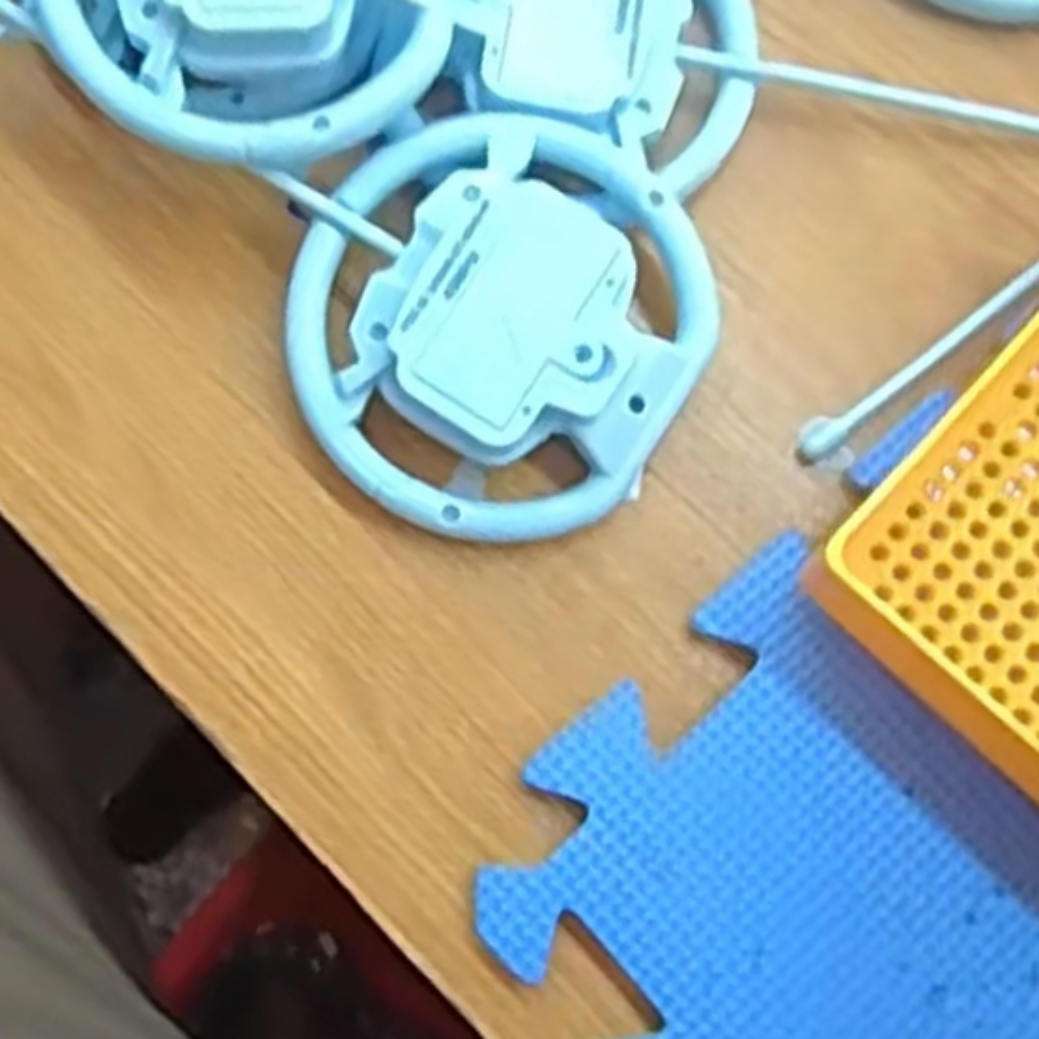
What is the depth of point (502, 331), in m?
0.318
